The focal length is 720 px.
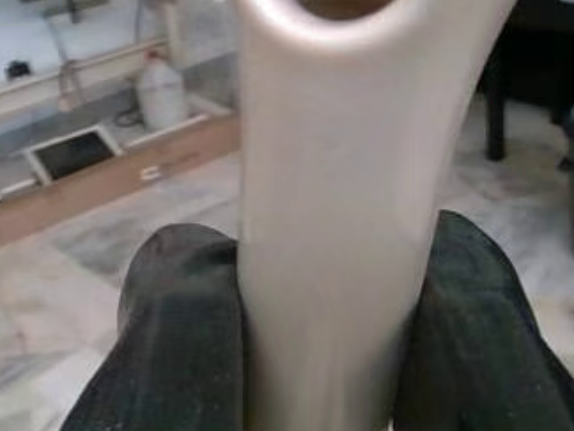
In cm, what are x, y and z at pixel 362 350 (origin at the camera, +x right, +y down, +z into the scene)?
(0.8, 1.4, 7.7)

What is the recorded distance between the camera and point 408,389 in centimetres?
8.2

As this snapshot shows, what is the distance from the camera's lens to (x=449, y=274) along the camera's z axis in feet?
0.266

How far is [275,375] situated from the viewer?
8.1 cm

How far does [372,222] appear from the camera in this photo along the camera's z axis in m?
0.068

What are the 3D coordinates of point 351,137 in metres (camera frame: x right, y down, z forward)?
(0.006, -0.007, 0.064)

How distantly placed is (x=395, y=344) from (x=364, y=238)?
1.7 centimetres

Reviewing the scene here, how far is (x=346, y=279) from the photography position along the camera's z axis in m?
0.071

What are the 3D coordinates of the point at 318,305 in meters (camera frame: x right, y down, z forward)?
(0.003, 0.009, 0.074)

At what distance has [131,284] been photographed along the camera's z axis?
0.088 metres

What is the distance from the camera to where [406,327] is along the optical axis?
7.9 centimetres

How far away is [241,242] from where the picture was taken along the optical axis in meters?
0.077

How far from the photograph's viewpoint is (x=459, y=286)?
7.9cm
